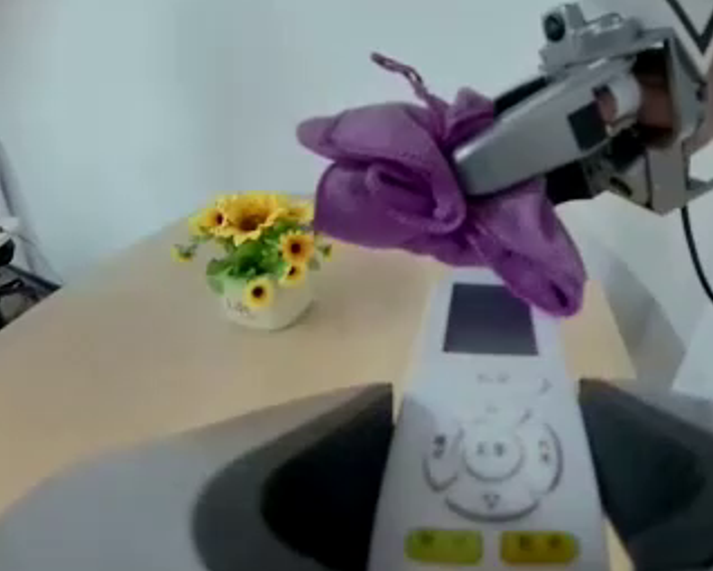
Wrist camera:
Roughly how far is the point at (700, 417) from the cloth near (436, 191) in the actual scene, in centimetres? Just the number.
12.8
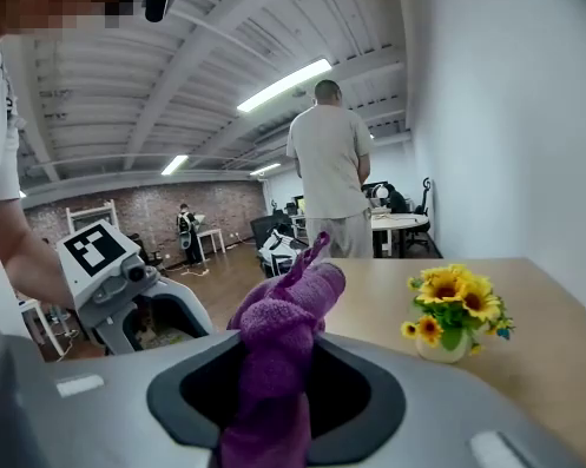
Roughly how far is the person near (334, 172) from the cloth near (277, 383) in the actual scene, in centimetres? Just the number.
110.1
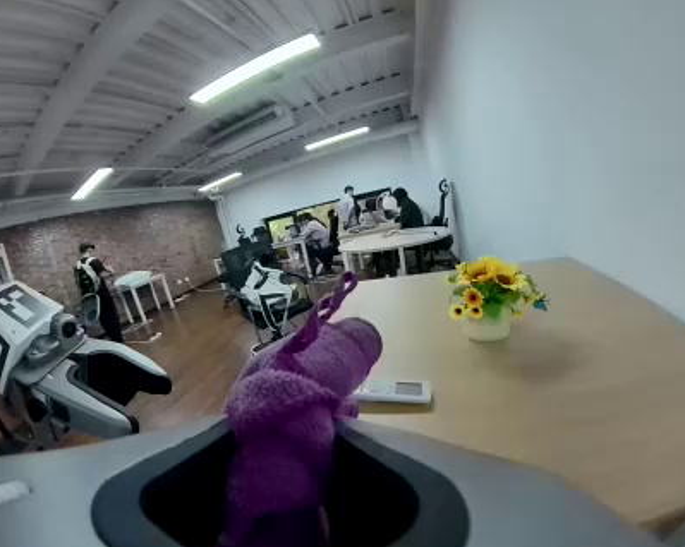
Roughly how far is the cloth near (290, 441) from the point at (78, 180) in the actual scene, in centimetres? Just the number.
503.4
